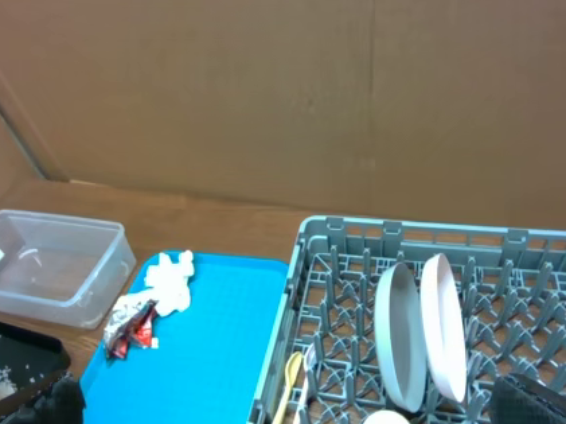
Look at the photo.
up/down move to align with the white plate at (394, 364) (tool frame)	Down by 0.268 m
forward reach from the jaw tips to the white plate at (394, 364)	0.318 m
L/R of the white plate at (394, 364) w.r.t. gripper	Right
